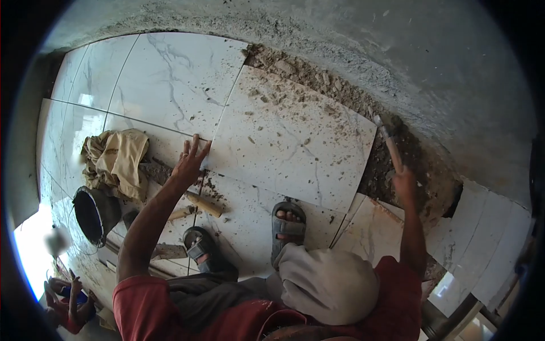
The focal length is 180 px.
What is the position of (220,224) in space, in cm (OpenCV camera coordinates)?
(-19.1, 15.6, 55.2)

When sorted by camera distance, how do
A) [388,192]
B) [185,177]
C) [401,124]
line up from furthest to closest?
[388,192]
[401,124]
[185,177]

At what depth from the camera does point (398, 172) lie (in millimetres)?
454

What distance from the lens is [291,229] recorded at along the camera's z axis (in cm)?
51.5

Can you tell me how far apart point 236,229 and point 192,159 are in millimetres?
273

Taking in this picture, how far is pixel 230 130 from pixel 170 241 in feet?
1.530

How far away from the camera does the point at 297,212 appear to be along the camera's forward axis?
0.537 m

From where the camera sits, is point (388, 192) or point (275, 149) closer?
point (275, 149)

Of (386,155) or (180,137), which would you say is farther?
(386,155)

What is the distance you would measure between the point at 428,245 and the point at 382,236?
54.5 centimetres

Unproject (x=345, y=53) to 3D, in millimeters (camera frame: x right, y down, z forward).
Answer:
(163, -297, 316)

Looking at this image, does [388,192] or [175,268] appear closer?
[175,268]

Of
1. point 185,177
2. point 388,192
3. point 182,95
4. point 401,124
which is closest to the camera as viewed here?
point 185,177

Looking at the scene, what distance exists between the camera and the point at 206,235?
548 millimetres

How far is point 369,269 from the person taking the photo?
199 millimetres

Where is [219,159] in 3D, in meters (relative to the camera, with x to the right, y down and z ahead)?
(-0.170, -0.054, 0.493)

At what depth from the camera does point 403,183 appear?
0.421 meters

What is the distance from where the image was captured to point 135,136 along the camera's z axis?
408mm

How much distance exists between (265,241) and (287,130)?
37.5 cm

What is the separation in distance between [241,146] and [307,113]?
22.1cm

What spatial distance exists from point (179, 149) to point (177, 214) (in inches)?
8.18

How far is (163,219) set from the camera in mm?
311

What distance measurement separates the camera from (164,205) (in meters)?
0.318
